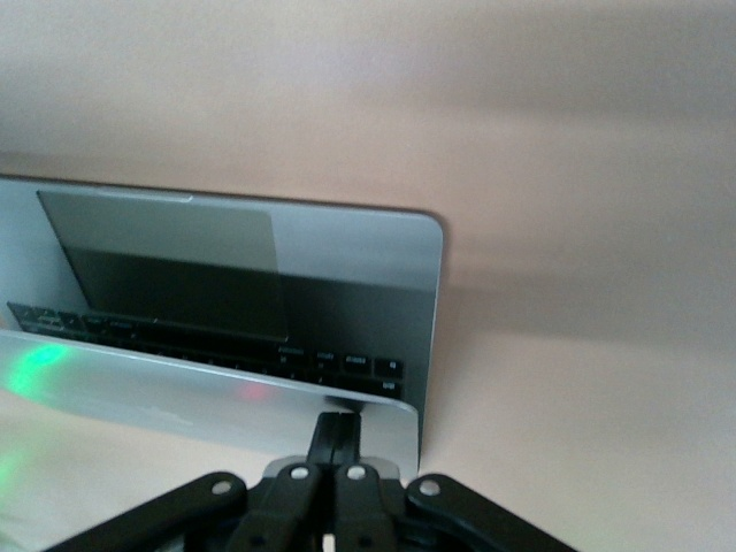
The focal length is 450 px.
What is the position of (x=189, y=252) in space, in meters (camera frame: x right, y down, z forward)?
(-0.099, -0.014, 0.241)

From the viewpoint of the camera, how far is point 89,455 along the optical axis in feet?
1.378

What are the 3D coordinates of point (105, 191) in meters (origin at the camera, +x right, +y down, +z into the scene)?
(-0.139, -0.045, 0.232)

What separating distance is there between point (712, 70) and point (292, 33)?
156 millimetres

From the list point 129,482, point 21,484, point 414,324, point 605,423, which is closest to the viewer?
point 414,324

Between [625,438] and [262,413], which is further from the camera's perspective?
[625,438]

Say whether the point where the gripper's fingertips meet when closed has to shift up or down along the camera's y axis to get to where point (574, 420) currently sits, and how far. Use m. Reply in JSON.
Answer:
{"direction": "down", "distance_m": 0.026}

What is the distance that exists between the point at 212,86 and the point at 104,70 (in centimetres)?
5.3

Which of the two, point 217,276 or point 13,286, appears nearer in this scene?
point 217,276

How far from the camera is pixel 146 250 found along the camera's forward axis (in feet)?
0.810

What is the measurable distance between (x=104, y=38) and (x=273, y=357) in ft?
0.599

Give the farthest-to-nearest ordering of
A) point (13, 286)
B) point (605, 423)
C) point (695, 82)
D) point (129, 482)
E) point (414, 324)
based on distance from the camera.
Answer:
point (129, 482)
point (13, 286)
point (605, 423)
point (414, 324)
point (695, 82)

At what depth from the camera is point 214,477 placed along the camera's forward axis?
0.367 feet

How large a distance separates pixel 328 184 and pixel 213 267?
83mm

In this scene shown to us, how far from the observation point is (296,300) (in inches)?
9.63

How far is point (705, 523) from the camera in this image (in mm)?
296

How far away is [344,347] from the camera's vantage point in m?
0.257

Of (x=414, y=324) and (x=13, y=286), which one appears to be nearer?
(x=414, y=324)

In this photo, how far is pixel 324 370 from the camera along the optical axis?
0.272 metres

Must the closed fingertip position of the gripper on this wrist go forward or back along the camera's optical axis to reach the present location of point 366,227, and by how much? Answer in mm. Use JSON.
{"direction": "forward", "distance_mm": 47}

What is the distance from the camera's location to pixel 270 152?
0.679 ft

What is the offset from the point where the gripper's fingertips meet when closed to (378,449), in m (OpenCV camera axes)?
(0.014, 0.017, 0.034)

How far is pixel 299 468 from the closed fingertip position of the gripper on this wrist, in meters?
0.047

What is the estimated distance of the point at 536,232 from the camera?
20.4cm

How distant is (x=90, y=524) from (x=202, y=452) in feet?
0.963

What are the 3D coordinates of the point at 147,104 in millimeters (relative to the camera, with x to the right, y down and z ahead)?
(-104, -81, 206)

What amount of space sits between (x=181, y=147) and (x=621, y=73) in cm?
19.2
